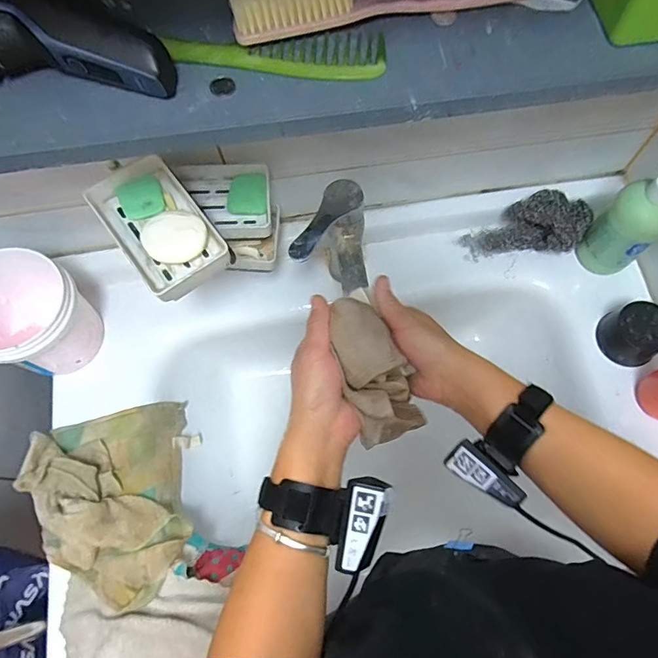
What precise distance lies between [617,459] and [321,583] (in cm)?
24.1

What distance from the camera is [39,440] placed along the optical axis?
1.813ft

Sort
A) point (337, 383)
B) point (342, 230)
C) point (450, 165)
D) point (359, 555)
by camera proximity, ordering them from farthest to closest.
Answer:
1. point (450, 165)
2. point (342, 230)
3. point (337, 383)
4. point (359, 555)

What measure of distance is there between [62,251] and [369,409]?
496 mm

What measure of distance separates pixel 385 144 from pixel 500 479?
15.59 inches

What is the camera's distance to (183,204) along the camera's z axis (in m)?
0.464

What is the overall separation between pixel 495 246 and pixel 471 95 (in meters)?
0.318

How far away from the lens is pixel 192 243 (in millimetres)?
442

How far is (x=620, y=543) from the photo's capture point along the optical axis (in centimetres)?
31.4

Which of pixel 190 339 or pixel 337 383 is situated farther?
pixel 190 339

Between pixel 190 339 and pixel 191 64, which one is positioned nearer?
pixel 191 64

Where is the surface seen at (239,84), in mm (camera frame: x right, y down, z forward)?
(-65, -178, 357)

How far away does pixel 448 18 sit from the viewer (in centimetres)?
37.3

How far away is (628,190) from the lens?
0.533 meters

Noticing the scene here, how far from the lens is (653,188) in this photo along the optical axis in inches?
20.07

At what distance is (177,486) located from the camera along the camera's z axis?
59.3 cm

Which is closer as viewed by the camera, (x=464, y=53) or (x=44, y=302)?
(x=464, y=53)

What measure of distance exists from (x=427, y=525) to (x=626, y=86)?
54.6 centimetres

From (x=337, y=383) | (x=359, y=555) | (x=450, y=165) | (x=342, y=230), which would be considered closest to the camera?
(x=359, y=555)

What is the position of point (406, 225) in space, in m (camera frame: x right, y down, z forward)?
(0.110, -0.143, 0.650)

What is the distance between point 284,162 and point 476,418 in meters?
0.364

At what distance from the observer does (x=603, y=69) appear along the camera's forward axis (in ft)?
1.153

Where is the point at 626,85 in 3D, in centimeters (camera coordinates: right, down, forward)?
(23.0, -18.7, 35.5)
